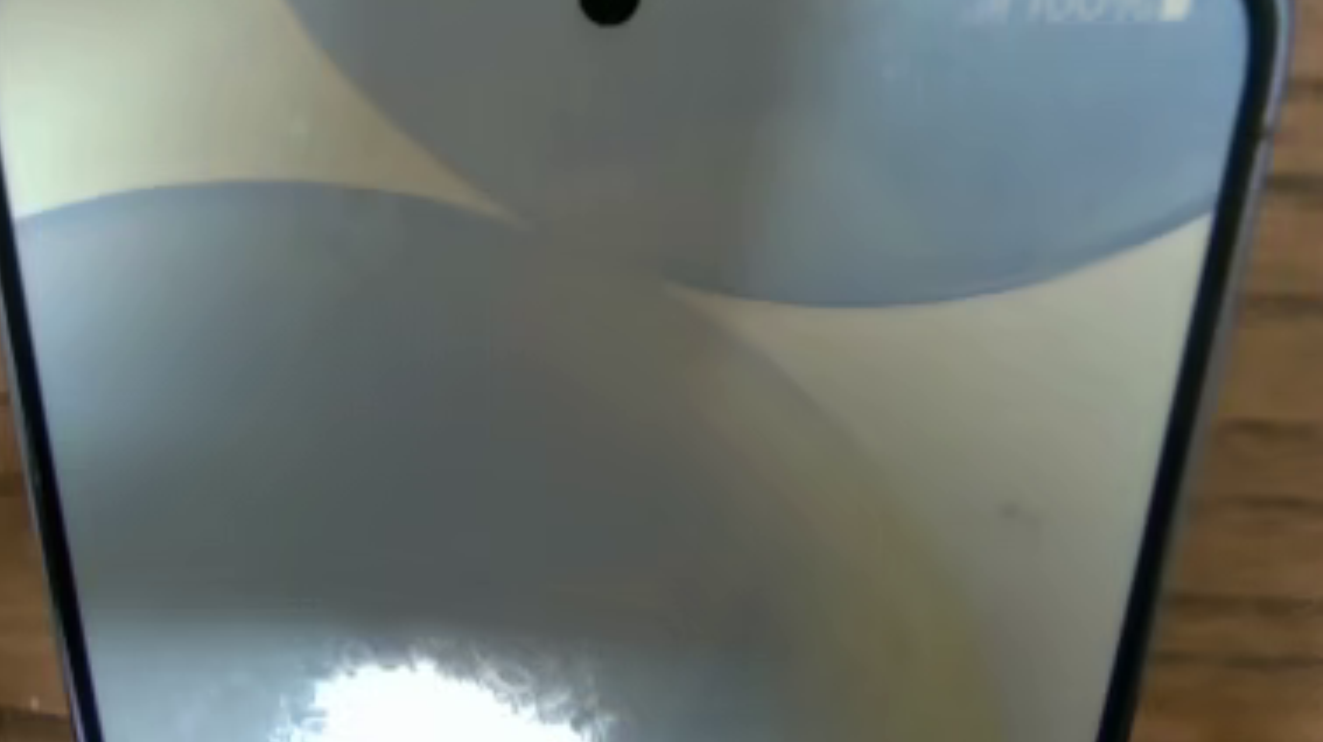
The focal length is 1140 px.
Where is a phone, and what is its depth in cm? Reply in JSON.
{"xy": [621, 239], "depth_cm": 7.1}
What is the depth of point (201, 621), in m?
0.082
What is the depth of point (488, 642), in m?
0.083
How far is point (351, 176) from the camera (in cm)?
7.0
